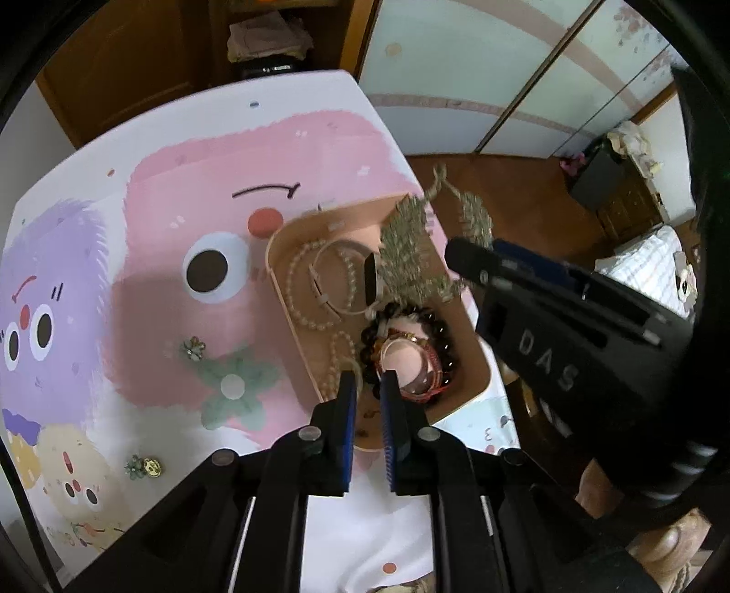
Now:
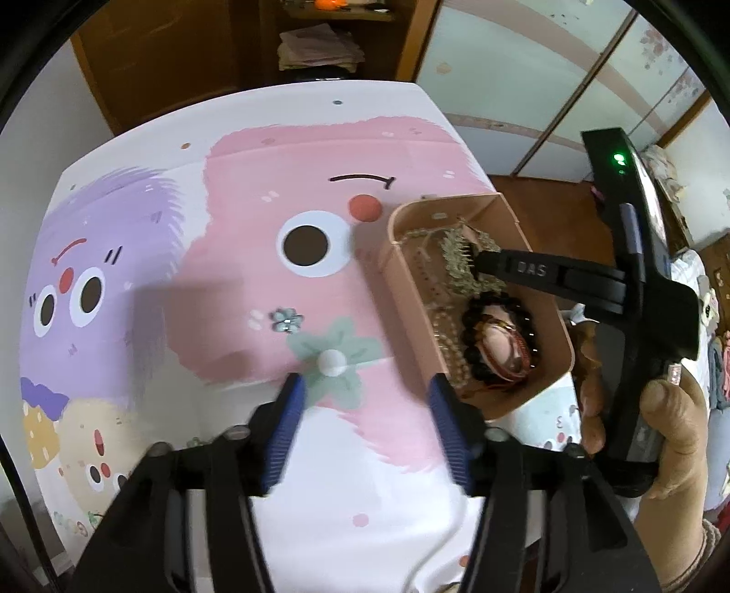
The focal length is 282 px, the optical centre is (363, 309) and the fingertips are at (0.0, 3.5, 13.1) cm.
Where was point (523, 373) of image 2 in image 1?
[428, 393]
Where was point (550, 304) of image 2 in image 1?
[462, 313]
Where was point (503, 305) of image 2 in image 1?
[413, 316]
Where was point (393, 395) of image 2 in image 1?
[288, 416]
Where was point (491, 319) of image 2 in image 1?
[395, 333]
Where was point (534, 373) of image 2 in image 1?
[449, 389]
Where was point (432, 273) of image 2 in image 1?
[322, 291]
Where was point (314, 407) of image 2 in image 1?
[222, 428]
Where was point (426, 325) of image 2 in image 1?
[300, 352]
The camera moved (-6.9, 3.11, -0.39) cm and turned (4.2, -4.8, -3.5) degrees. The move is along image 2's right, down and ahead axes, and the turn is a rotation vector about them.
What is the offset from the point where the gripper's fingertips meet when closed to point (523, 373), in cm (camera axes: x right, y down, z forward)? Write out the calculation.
Same point in image 1: (428, 393)
Lens distortion: too large to triangulate
Estimated depth ~ 20.4 cm
Right of the camera ~ 13.4 cm
Down from the camera ~ 5.3 cm
From the fingertips = (right, down, depth) - fingertips = (13.4, 5.3, 20.4) - (0.0, 3.5, 13.1) = (13.4, 1.8, 7.3) cm
Would closing now pinch that exact spot? no
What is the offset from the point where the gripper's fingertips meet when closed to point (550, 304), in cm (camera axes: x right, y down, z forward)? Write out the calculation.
Same point in image 1: (462, 313)
Lens distortion: too large to triangulate
Estimated depth ~ 21.0 cm
Right of the camera ~ 16.6 cm
Down from the camera ~ -0.4 cm
From the fingertips = (right, down, depth) - fingertips = (16.6, -0.4, 21.0) - (0.0, 3.5, 13.1) = (16.6, -3.9, 7.9) cm
Would closing now pinch that exact spot? no
